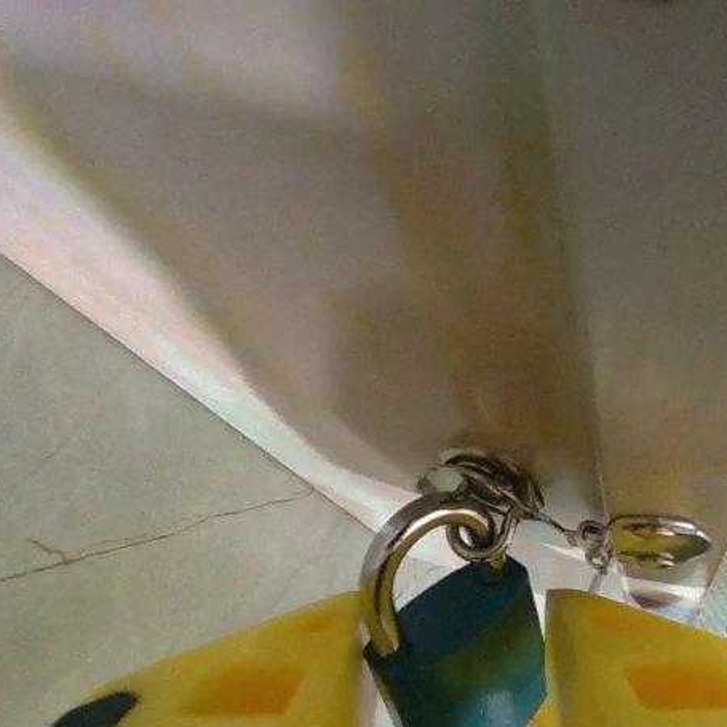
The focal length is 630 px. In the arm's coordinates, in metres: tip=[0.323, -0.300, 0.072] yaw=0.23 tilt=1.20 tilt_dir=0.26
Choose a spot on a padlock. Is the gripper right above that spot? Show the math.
Padlock: pixel (457, 659)
Where the gripper would land: (459, 622)
Error right in the picture ≈ -0.010 m
Error up in the picture ≈ 0.003 m
Picture right, in the arm's axes = (cos(yaw), sin(yaw)) = (cos(0.23), sin(0.23)) = (0.974, 0.228)
Picture up, in the arm's axes = (-sin(yaw), cos(yaw)) = (-0.228, 0.974)
Move = error right · picture right + error up · picture up = -0.010 · (0.974, 0.228) + 0.003 · (-0.228, 0.974) = (-0.010, 0.001) m
Goal = tip + move = (0.323, -0.300) + (-0.010, 0.001) = (0.313, -0.299) m
Length of the move = √((-0.010)² + 0.001²) = 0.010 m
Lined up (within 0.02 m)? 0.010 < 0.02, so yes
